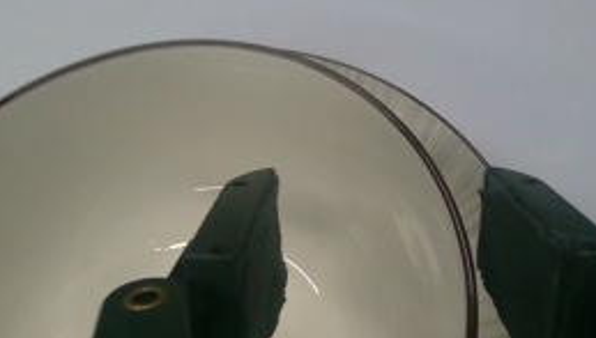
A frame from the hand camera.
Next: the bowl at pixel (79,233) or the spot at pixel (387,189), which is closer to the camera?
a) the spot at pixel (387,189)
b) the bowl at pixel (79,233)
a)
What is the distance between the camera and the spot at pixel (189,104)?
a) 11 centimetres
b) 24 centimetres
c) 16 centimetres
d) 7 centimetres
c)
Calculate the distance from the bowl at pixel (79,233) to the spot at pixel (553,118).
a) 36 centimetres
b) 17 centimetres
b)
How far is the spot at pixel (100,221) located from the spot at pixel (189,104)?
a) 3 centimetres
b) 2 centimetres
c) 5 centimetres
d) 8 centimetres
c)
Checking: how far is the spot at pixel (100,221) from my camera right now?
a) 18 centimetres
b) 37 centimetres
c) 79 centimetres
a)
By how much does the camera's distance to the spot at pixel (176,14) exceed its distance to the spot at pixel (553,118)?
a) 4 centimetres
b) 18 centimetres
c) 9 centimetres
d) 37 centimetres
a)
Distance, the spot at pixel (468,134) to the spot at pixel (176,14)?
a) 48 centimetres
b) 14 centimetres
c) 26 centimetres
d) 90 centimetres
b)
